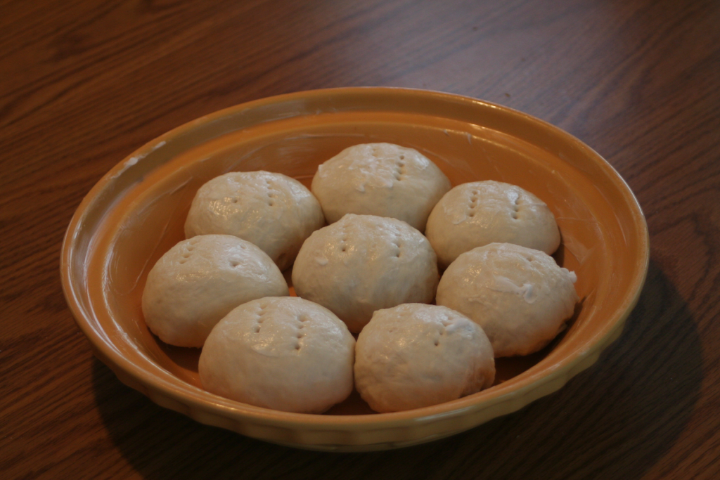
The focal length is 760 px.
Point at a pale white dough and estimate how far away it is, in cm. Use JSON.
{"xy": [279, 355], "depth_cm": 31.1}
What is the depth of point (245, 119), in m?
0.430
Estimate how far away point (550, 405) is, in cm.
32.8
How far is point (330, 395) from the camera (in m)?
0.318
